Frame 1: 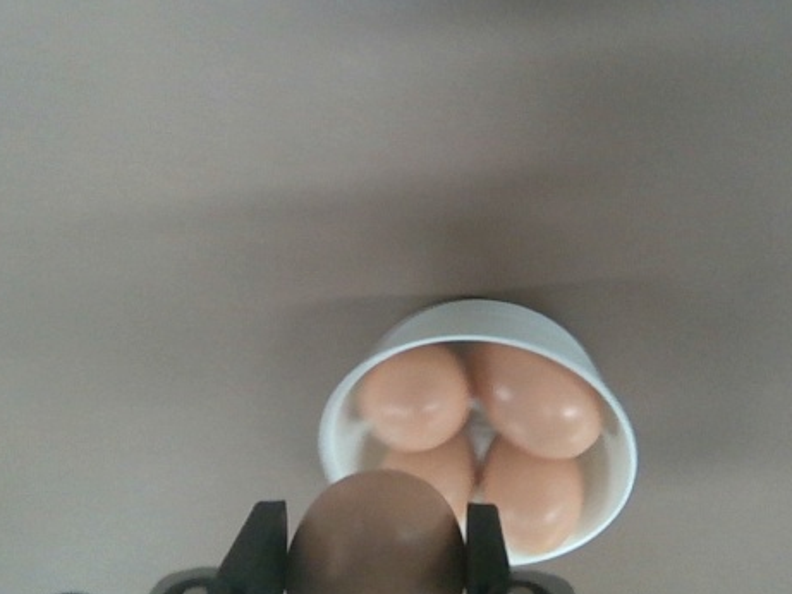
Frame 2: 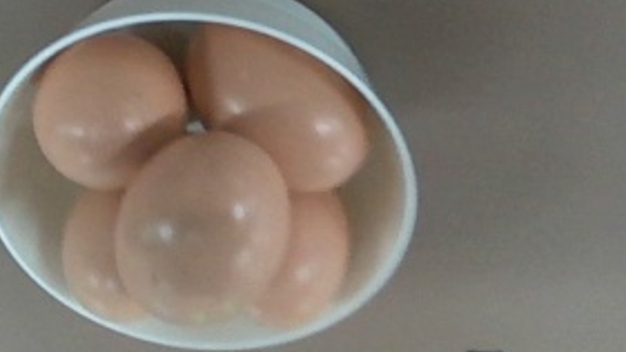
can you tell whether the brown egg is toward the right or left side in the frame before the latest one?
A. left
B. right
B. right
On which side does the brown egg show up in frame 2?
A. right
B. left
B. left
